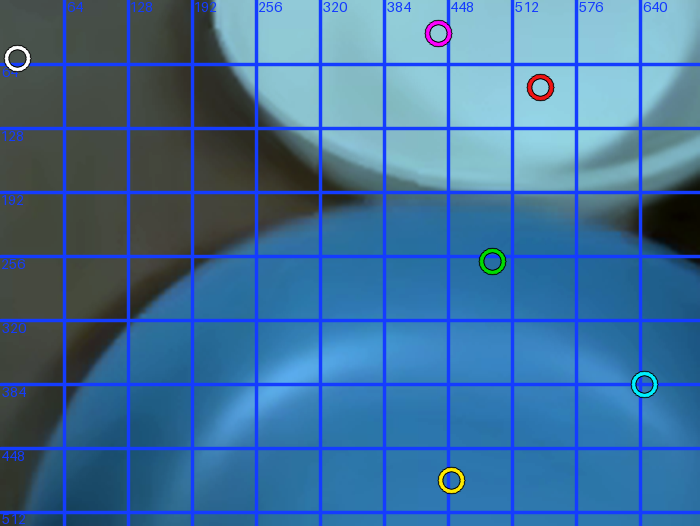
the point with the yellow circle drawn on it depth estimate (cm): 30.3
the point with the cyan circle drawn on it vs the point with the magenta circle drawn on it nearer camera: point with the cyan circle drawn on it
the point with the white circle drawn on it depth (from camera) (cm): 41.7
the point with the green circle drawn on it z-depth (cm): 30.3
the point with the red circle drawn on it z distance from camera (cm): 38.5
